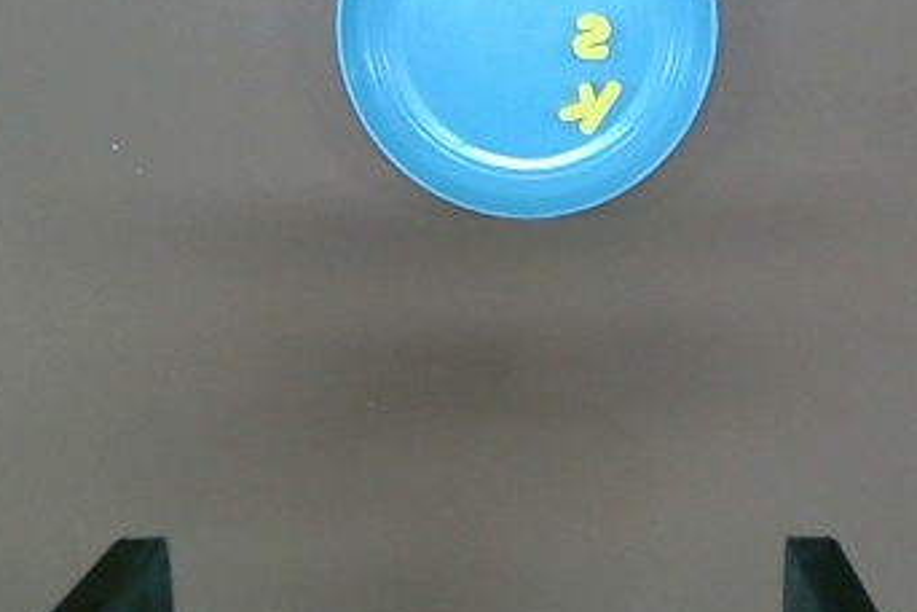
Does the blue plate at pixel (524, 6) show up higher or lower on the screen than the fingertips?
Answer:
higher
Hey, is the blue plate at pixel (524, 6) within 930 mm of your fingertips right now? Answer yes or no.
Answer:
yes
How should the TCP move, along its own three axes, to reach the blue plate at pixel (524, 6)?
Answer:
left: 3 mm, up: 113 mm and forward: 402 mm
